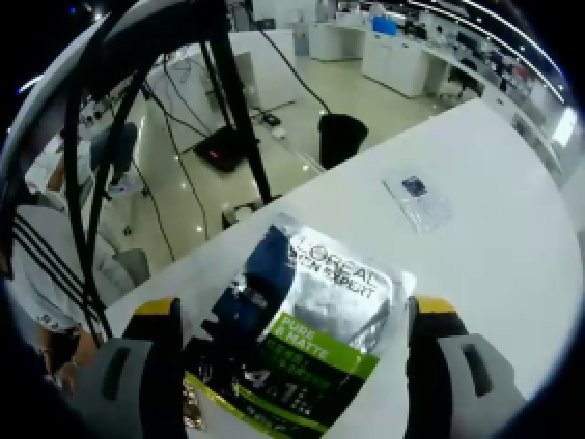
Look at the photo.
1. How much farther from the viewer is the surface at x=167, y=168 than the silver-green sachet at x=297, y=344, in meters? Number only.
1.18
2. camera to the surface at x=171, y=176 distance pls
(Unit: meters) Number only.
1.24
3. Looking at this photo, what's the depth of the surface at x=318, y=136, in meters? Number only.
1.33
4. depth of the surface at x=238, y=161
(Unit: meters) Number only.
1.20
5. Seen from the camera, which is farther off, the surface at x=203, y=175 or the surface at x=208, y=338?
surface at x=203, y=175
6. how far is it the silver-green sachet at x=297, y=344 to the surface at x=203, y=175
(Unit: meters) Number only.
1.32
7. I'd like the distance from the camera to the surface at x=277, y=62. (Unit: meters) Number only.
1.19
